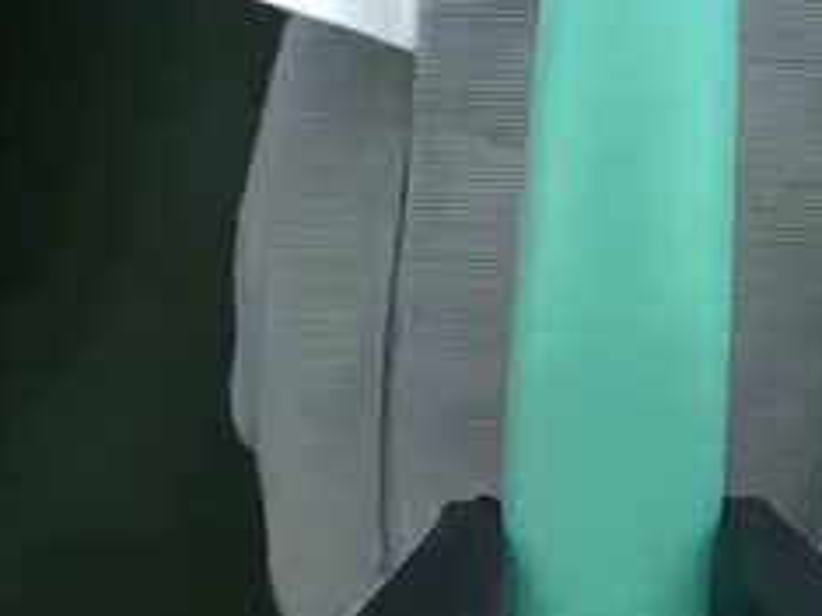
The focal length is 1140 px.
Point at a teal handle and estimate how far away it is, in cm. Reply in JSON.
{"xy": [613, 449], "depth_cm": 9.9}
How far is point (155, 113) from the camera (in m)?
0.13
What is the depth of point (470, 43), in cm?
11.7
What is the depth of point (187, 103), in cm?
13.1
